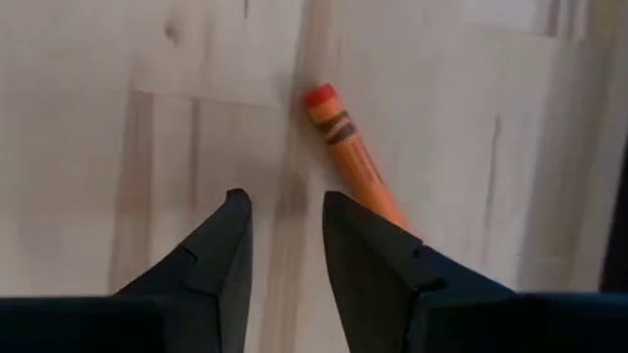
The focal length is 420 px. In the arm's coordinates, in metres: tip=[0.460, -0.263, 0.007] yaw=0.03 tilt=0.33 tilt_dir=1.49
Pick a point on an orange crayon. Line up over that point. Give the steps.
Orange crayon: pixel (352, 157)
Spot straight below the gripper: (293, 205)
Offset right in the image ≈ 0.014 m
Offset up in the image ≈ 0.014 m
Image right, in the arm's axes = (cos(yaw), sin(yaw)) = (cos(0.03), sin(0.03)) = (1.000, 0.030)
Image up, in the arm's axes = (-sin(yaw), cos(yaw)) = (-0.030, 1.000)
Move = offset right × image right + offset up × image up = 0.014 × (1.000, 0.030) + 0.014 × (-0.030, 1.000) = (0.014, 0.014) m
New position = tip + move = (0.460, -0.263) + (0.014, 0.014) = (0.474, -0.249) m
Length of the move = √(0.014² + 0.014²) = 0.01980 m
Lined up to begin with (within 0.02 m)? 0.01980 < 0.02, so yes
